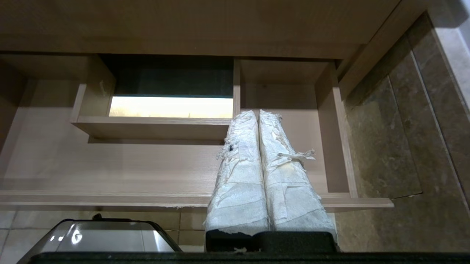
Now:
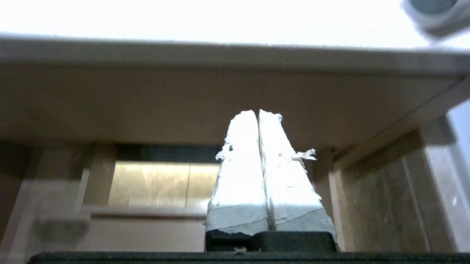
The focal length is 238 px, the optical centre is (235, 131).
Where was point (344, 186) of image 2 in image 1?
[348, 115]
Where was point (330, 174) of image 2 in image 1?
[334, 89]
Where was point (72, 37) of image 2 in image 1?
out of view
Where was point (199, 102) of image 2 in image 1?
out of view
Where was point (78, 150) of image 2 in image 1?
[74, 79]
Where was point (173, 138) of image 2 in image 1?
[172, 36]
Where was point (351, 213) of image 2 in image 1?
[356, 139]
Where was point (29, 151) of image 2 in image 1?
[24, 79]
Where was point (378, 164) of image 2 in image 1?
[384, 73]
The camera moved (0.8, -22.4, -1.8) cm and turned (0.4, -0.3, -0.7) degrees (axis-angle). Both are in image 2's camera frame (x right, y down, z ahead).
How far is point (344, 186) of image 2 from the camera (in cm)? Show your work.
Same point in image 1: (348, 115)
Lens distortion: small
Corrected for the turn = (348, 115) rotated by (-0.4, 0.3, 0.7) degrees = (350, 118)
Parallax in y = 118 - 186 = -68 px
Pixels from centre = 118 - 131 = -13 px
Depth = (focal length × move down - pixels from centre × move ahead) / parallax = (238 × (-22.4) - (-13) × (-1.8)) / (-68) = (-5331.2 - 23.4) / (-68) = -5354.6 / (-68) = 78.7 cm
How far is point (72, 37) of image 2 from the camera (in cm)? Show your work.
Same point in image 1: out of view, so can't triangulate
Depth ≈ 22.9 cm
